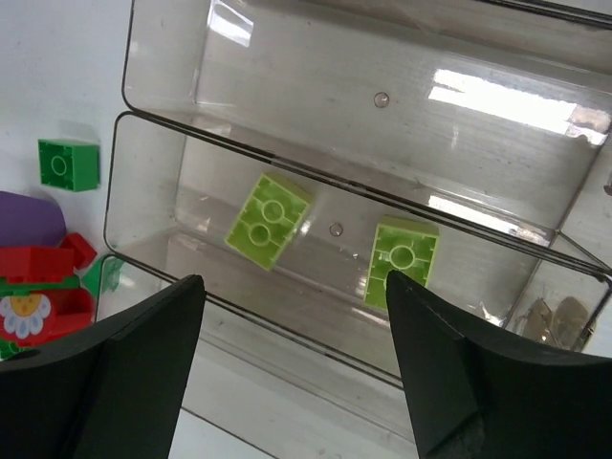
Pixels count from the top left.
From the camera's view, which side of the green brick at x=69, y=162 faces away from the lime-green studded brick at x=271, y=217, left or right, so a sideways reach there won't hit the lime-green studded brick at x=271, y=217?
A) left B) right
A) left
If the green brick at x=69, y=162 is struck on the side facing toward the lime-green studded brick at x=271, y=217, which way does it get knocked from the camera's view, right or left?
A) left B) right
A) left
